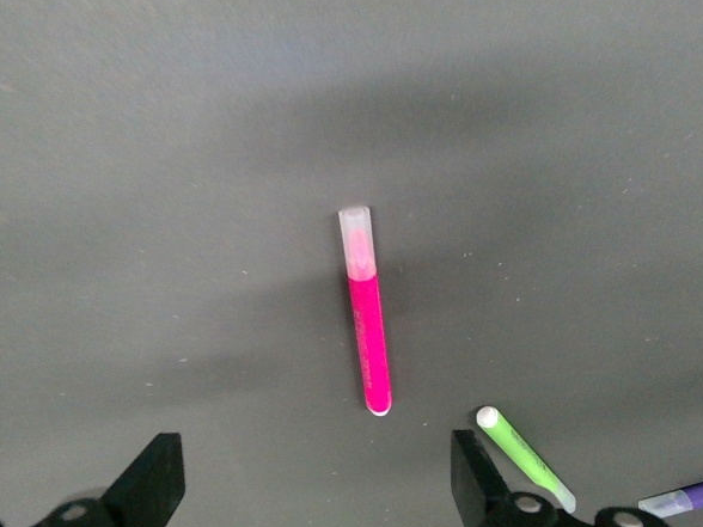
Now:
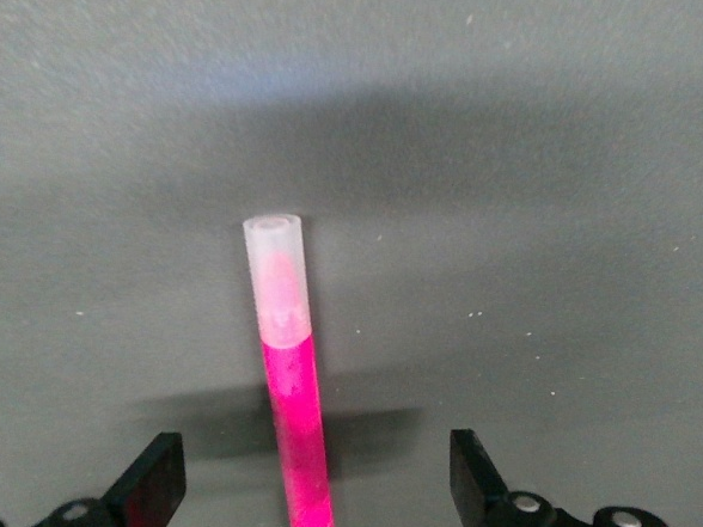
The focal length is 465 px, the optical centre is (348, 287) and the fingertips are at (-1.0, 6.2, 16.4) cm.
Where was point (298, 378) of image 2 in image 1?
[369, 298]
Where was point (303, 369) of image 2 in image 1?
[372, 292]
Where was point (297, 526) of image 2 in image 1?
[372, 391]
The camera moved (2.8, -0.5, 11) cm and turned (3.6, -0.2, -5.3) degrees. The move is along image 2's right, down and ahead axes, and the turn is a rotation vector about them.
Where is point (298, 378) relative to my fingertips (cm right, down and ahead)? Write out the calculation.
Same point in image 1: (369, 298)
Lens distortion: small
With the camera's turn undone = (369, 298) rotated by (-3.6, 0.2, 5.3) degrees = (368, 329)
Parallax in x = 368 - 298 = 70 px
Pixels from centre = 368 - 348 = 20 px
Depth = (focal length * move right - pixels from centre * move ahead) / parallax = (465 * 2.8 - 20 * 11) / 70 = (1302 - 220) / 70 = 1082 / 70 = 15.5 cm
Right of the camera = (x - centre x) * depth / focal length = (298 - 348) * 15.5 / 465 = -1.7 cm
Down from the camera = (y - centre y) * depth / focal length = (378 - 287) * 15.5 / 465 = 3.0 cm
From the fingertips = (right, down, depth) - fingertips = (-1.7, 3.0, 15.5) - (-1.0, 6.2, 16.4) = (-0.7, -3.2, -0.9) cm
Between the fingers? no
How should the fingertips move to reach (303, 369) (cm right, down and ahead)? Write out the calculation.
Same point in image 1: (372, 292)
Lens distortion: small
With the camera's turn undone = (372, 292) rotated by (-3.6, 0.2, 5.3) degrees = (372, 324)
Parallax in x = 372 - 303 = 69 px
Pixels from centre = 372 - 348 = 24 px
Depth = (focal length * move right - pixels from centre * move ahead) / parallax = (465 * 2.8 - 24 * 11) / 69 = (1302 - 264) / 69 = 1038 / 69 = 15.0 cm
Right of the camera = (x - centre x) * depth / focal length = (303 - 348) * 15.0 / 465 = -1.5 cm
Down from the camera = (y - centre y) * depth / focal length = (369 - 287) * 15.0 / 465 = 2.6 cm
From the fingertips = (right, down, depth) - fingertips = (-1.5, 2.6, 15.0) - (-1.0, 6.2, 16.4) = (-0.5, -3.6, -1.4) cm
Between the fingers? no
